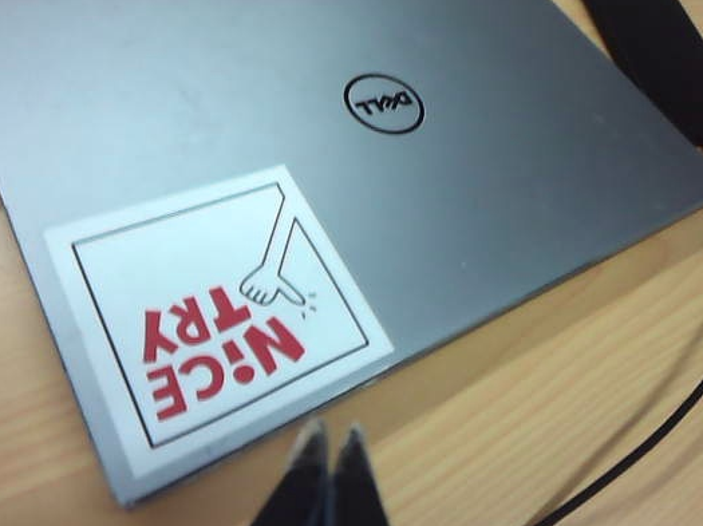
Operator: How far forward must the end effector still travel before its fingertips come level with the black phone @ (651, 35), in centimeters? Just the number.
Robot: 36
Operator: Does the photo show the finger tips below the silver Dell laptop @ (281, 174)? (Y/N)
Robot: Y
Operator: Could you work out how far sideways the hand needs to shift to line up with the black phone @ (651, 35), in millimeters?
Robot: right by 184
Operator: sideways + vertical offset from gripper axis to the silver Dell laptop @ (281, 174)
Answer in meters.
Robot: left by 0.04, down by 0.03
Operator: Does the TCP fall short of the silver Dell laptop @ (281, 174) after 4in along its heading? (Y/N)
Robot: Y
